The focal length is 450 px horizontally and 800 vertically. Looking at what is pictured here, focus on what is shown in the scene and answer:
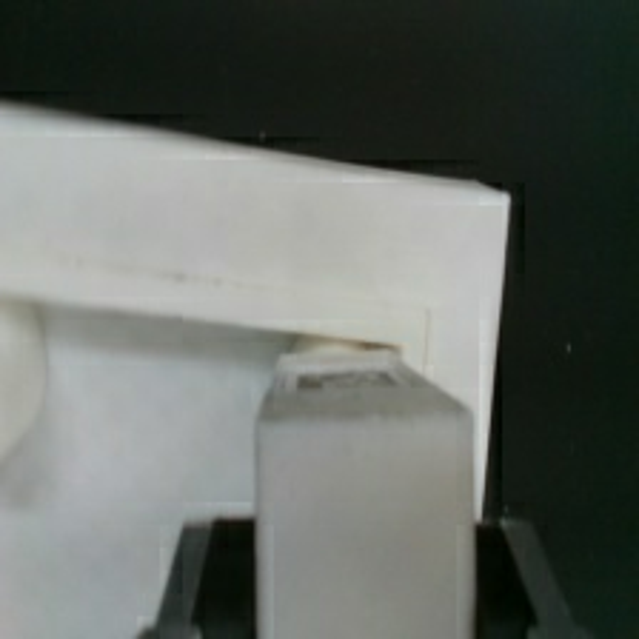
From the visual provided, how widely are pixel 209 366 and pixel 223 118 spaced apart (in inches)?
1.93

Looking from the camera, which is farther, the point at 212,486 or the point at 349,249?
the point at 212,486

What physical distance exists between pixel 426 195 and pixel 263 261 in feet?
0.159

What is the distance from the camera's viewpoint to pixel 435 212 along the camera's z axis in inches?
5.18

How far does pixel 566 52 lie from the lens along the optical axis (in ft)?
0.508

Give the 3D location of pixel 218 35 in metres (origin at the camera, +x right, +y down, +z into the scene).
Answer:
(-0.035, -0.052, 0.150)

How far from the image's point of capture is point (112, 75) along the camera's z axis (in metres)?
0.151

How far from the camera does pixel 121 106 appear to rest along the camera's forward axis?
5.98 inches

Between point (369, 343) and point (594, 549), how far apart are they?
4.40 inches

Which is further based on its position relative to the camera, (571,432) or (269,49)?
(571,432)

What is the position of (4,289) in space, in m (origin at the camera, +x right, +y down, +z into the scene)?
(-0.093, -0.004, 0.131)

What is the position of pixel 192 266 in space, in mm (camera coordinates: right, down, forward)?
(-38, -8, 131)

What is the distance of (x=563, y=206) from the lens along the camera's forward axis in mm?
162

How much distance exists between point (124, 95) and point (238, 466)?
0.082 metres

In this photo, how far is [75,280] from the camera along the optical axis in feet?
0.428

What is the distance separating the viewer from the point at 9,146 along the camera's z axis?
0.126 meters

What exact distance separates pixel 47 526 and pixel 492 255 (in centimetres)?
16.4

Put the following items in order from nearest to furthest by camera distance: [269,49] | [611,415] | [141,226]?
[141,226] < [269,49] < [611,415]

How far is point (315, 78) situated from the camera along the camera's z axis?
153 millimetres

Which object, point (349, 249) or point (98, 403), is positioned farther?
point (98, 403)

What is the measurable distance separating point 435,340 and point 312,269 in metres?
0.039

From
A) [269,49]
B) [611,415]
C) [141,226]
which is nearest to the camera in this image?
[141,226]

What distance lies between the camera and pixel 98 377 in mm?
160
